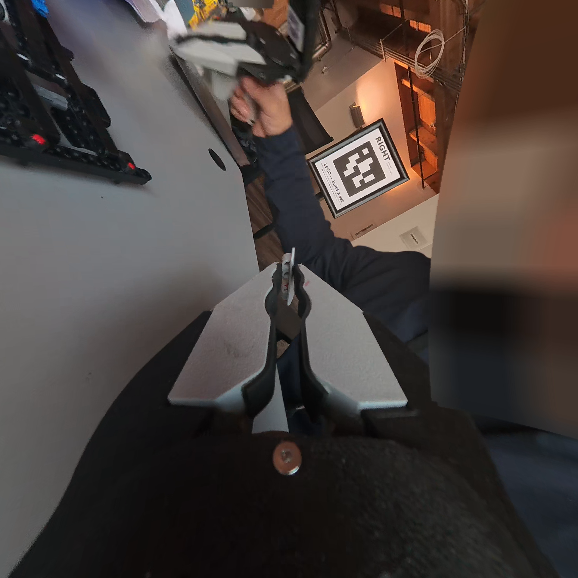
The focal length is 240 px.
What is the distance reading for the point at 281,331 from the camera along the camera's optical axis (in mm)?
454

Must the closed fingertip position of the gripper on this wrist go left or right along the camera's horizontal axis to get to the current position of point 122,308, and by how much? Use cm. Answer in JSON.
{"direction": "left", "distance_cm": 8.5}

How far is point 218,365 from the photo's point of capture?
2.90 inches

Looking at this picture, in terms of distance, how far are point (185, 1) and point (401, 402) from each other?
0.77 metres

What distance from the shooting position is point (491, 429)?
239mm

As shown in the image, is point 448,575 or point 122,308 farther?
point 122,308

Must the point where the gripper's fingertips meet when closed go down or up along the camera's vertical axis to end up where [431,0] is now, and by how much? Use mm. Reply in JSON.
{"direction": "up", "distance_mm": 3296}

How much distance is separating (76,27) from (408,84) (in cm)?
621.0

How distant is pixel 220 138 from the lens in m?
0.44

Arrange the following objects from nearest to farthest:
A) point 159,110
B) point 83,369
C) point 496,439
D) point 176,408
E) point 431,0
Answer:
point 176,408 < point 83,369 < point 496,439 < point 159,110 < point 431,0

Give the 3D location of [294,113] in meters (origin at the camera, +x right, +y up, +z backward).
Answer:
(0.025, 0.832, -1.151)

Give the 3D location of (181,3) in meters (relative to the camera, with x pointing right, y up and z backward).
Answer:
(-0.215, 0.573, -0.486)

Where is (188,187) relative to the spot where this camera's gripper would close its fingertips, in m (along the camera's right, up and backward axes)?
(-0.102, 0.088, -0.092)

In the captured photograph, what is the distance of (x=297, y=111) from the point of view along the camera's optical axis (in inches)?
45.22

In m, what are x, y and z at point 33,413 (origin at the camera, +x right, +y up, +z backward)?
(-0.085, -0.041, -0.080)

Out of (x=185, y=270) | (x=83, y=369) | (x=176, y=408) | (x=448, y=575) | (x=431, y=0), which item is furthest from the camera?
(x=431, y=0)

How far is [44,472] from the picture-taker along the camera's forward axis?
7.6 centimetres

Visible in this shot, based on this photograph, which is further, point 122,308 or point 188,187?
point 188,187

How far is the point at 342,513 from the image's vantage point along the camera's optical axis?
4.3cm

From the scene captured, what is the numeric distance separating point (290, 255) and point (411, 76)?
607.0 cm

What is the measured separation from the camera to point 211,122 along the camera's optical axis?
441mm

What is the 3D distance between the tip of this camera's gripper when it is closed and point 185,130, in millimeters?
276

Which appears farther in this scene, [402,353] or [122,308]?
[122,308]

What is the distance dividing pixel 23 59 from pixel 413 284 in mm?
407

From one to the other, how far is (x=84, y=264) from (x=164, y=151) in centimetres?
17.3

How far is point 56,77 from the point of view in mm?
128

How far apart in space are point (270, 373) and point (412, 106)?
6.56 meters
